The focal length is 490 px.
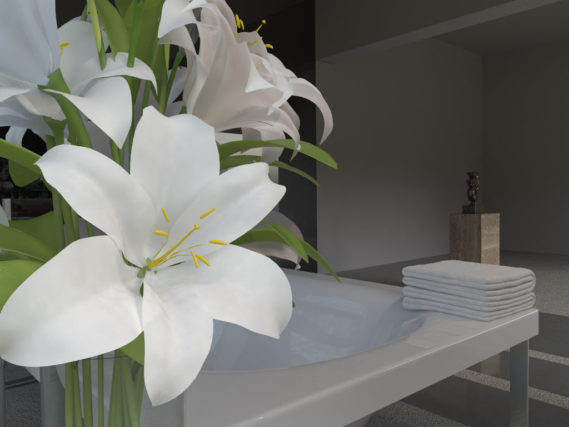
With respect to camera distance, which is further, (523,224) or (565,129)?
(523,224)

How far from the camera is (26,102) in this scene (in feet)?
1.42

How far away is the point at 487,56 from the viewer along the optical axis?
25.0 feet

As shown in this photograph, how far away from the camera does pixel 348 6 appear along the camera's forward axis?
4.91 meters

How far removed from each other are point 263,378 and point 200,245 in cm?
74

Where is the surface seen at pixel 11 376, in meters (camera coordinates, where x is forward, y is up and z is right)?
(2.43, -0.83, -1.34)

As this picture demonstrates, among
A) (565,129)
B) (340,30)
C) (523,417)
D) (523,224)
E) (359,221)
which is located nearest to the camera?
(523,417)

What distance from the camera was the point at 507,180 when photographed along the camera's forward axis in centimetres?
744

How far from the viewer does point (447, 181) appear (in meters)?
7.05

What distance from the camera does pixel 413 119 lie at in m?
6.49

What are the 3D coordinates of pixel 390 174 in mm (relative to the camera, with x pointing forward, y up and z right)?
(6179, 423, 1334)

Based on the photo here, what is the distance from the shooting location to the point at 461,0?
4.01 metres

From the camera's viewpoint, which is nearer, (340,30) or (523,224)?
(340,30)

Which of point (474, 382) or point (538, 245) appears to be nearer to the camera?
point (474, 382)

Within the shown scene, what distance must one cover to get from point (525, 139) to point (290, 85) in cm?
768

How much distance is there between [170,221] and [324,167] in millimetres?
5053

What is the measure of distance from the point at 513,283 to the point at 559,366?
1.32m

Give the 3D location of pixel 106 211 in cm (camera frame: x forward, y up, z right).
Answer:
(33, 0, -12)

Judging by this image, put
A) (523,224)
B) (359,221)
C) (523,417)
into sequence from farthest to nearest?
(523,224)
(359,221)
(523,417)

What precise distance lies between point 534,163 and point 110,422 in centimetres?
773

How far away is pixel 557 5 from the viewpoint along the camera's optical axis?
5.61 metres

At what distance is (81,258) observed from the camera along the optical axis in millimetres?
299

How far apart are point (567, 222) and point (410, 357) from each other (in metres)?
6.75
